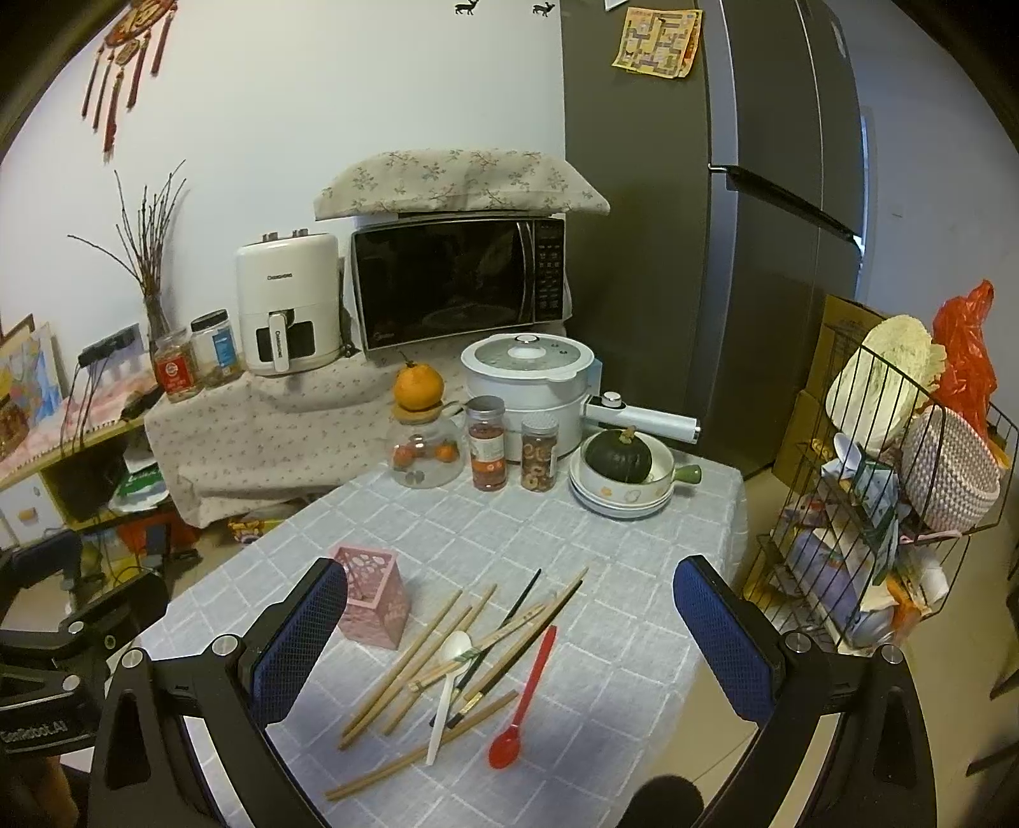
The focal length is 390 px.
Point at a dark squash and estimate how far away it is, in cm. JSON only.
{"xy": [617, 455], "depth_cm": 54.9}
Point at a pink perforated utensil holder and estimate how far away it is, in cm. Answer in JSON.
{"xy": [376, 611], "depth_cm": 34.5}
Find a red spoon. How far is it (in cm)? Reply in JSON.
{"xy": [504, 751], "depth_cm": 29.0}
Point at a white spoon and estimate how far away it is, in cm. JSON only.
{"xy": [458, 642], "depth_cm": 39.9}
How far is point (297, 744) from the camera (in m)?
0.276
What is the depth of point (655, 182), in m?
0.679
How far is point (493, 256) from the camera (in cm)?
72.5
